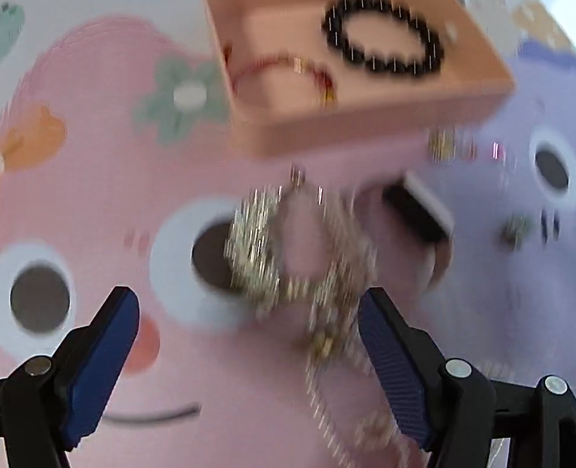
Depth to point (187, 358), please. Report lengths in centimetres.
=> 17.3 centimetres
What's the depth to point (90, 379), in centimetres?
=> 7.2 centimetres
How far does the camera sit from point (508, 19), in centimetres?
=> 28.3 centimetres
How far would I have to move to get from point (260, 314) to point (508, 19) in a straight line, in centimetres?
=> 37.0 centimetres
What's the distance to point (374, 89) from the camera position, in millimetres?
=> 224 millimetres
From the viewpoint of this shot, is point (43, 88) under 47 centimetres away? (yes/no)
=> yes
